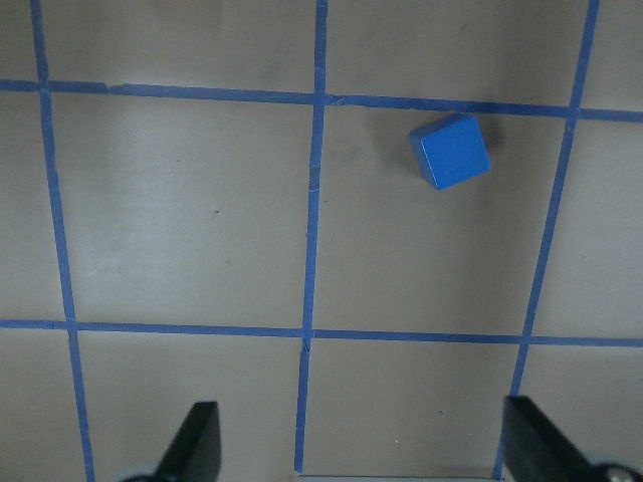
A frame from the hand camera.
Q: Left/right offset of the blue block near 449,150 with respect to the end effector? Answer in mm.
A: right 92
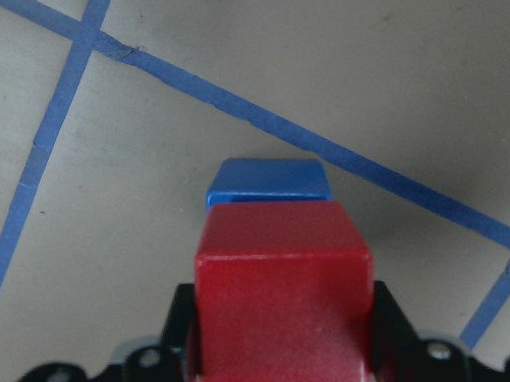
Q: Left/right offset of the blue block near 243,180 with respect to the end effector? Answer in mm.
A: left 12
